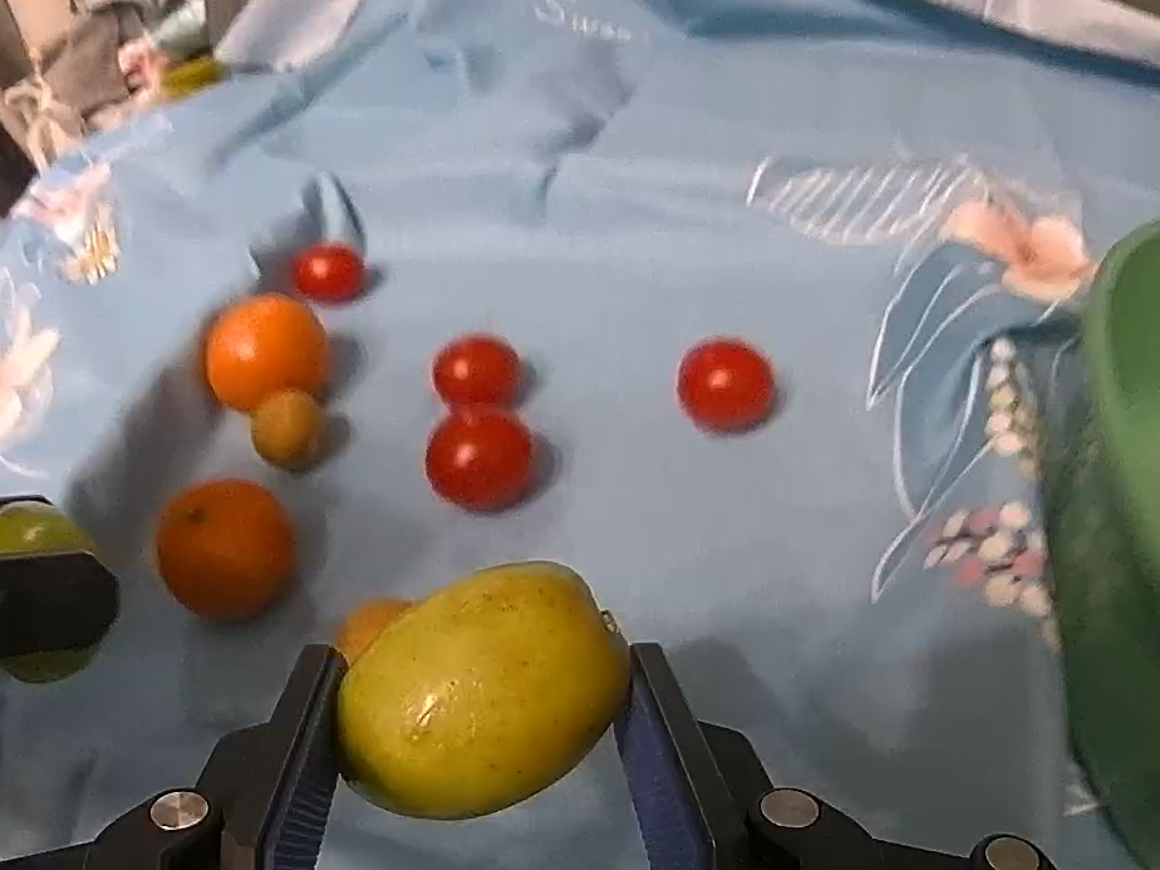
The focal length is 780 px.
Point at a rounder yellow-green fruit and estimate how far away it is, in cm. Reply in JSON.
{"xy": [485, 691], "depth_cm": 9.7}
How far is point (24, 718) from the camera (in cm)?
16.8
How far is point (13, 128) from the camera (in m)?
1.133
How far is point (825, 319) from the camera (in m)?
0.251
